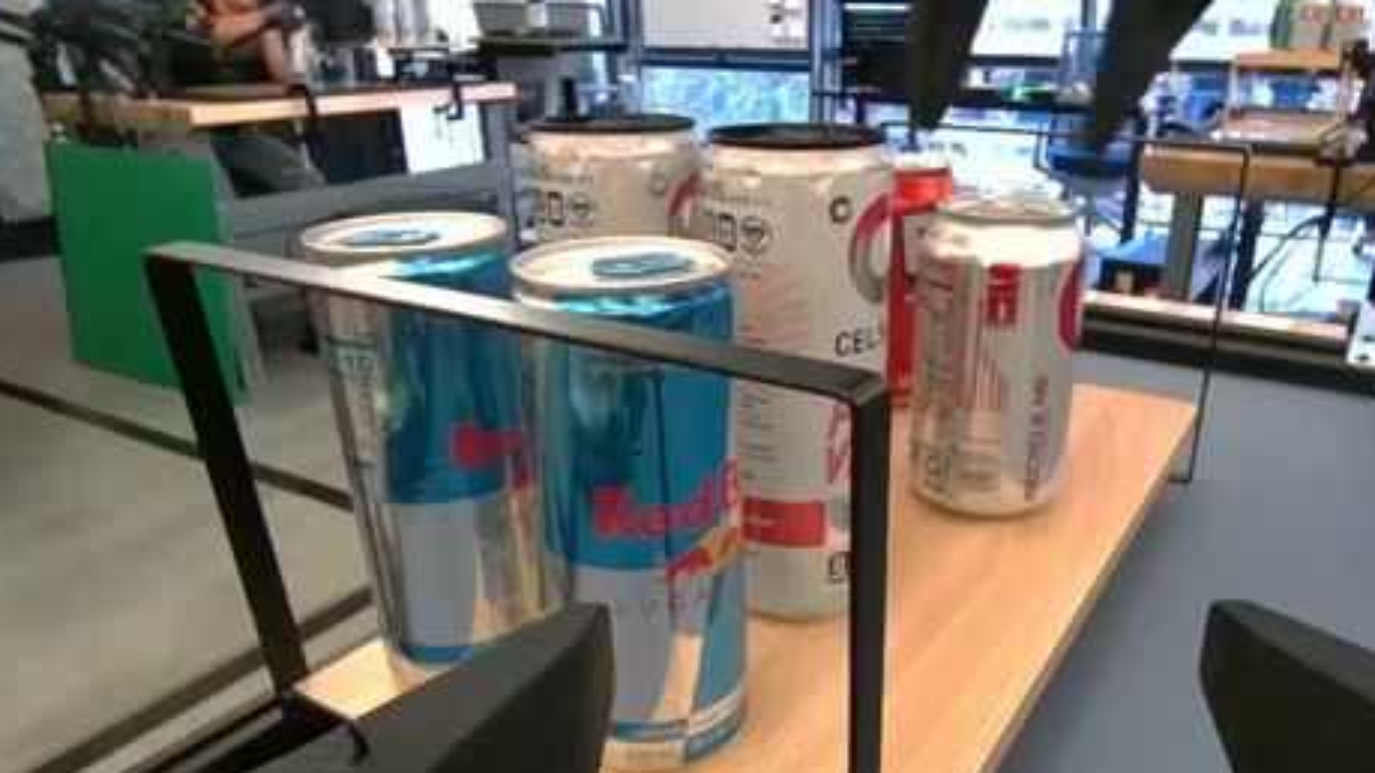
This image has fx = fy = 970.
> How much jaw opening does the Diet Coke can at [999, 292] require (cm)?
6.1 centimetres
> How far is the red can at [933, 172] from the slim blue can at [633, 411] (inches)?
12.0 inches
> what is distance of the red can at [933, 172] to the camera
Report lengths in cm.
47.3 centimetres
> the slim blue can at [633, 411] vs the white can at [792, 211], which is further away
the white can
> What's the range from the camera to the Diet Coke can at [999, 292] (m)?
0.357 metres
